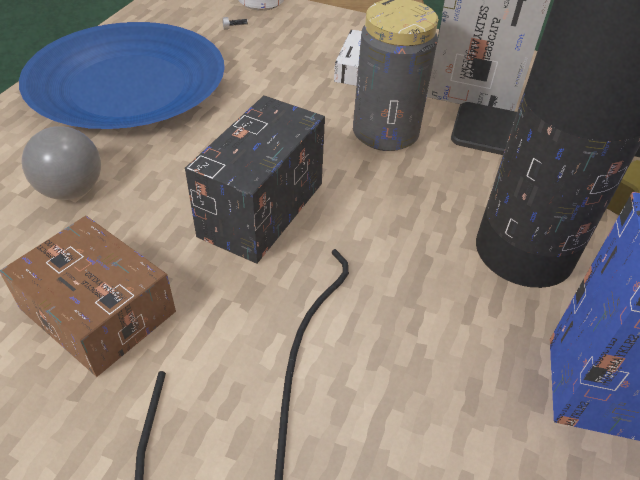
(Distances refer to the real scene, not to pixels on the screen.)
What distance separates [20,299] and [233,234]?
169mm

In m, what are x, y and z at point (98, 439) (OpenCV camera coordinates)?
(-0.150, 0.135, 0.403)

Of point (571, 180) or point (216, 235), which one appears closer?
point (571, 180)

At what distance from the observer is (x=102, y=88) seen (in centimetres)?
68.2

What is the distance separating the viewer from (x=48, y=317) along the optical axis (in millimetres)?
421

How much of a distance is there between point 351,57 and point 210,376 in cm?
43.0

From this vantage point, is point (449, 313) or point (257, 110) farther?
point (257, 110)

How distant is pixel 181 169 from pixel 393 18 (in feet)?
0.819

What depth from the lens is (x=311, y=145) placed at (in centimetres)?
52.5

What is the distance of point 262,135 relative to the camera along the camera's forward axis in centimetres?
50.5

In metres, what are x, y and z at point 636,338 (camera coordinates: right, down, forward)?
(0.181, 0.056, 0.341)

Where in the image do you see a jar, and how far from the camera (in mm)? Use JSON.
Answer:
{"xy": [394, 73], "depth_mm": 555}

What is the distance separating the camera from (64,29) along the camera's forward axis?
8.105 feet

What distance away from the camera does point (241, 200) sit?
46.6 centimetres

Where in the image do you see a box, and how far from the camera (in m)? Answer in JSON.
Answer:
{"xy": [256, 177], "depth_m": 0.468}

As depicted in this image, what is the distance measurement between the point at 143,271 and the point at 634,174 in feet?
1.468

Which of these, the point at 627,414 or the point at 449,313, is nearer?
the point at 627,414

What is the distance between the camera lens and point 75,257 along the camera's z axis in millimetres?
449

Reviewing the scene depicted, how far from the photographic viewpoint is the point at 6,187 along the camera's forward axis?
56.9cm
